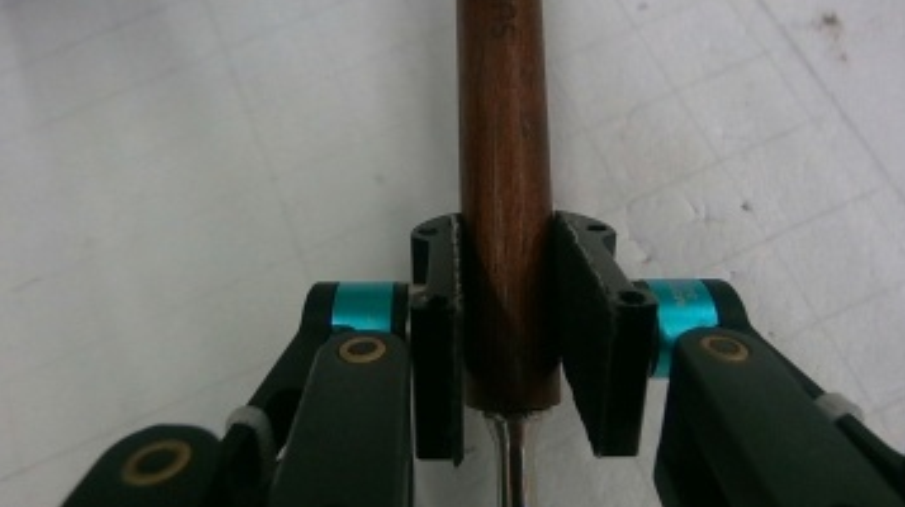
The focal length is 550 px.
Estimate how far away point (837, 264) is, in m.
0.116
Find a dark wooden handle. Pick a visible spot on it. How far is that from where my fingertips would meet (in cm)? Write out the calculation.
Where the fingertips would meet: at (495, 271), depth ≈ 11.2 cm
Dark wooden handle: at (513, 361), depth ≈ 8.6 cm
Ahead = object depth - fingertip depth = 8.6 - 11.2 = -2.6 cm
Right of the fingertips ≈ 0.1 cm
Down from the fingertips ≈ 1.2 cm
Total distance = sqrt(ahead^2 + right^2 + down^2) = sqrt((-2.6)^2 + 0.1^2 + 1.2^2) = 2.9 cm
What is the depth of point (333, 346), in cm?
6.6
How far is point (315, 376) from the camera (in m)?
0.061
